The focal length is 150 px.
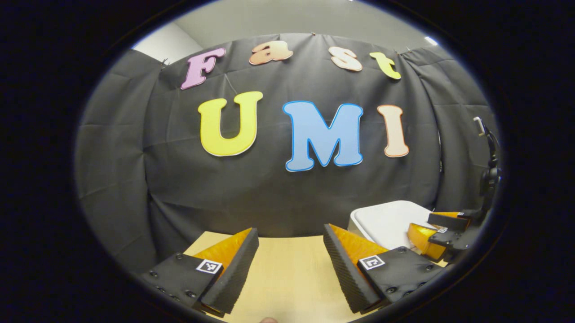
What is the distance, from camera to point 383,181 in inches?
21.22

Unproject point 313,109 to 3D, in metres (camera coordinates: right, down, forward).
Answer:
(0.099, -0.240, 0.504)

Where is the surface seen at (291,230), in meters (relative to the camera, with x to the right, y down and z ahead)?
(0.020, 0.332, 0.580)

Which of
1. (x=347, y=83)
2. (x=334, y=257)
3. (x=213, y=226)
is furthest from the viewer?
(x=213, y=226)

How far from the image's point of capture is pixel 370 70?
447 mm

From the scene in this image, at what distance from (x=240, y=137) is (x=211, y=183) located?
0.26 meters

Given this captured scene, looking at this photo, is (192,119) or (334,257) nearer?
(334,257)

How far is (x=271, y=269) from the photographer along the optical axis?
0.41m

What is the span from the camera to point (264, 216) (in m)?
0.57

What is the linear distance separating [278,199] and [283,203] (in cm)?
2.8

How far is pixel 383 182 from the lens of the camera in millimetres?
540

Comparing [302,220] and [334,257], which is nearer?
[334,257]

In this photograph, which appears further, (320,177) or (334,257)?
(320,177)

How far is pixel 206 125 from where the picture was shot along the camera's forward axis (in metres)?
0.52

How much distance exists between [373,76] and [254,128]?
618 mm

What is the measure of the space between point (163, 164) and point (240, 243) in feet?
2.44

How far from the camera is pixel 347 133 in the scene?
0.51 meters

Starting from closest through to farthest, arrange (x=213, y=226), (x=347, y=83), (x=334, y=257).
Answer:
1. (x=334, y=257)
2. (x=347, y=83)
3. (x=213, y=226)

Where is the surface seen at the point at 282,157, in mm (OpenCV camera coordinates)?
(-19, -32, 542)

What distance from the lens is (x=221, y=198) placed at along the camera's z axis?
0.56 meters

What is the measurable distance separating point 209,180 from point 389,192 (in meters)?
0.82

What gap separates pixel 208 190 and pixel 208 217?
0.605ft

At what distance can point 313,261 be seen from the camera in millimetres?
428
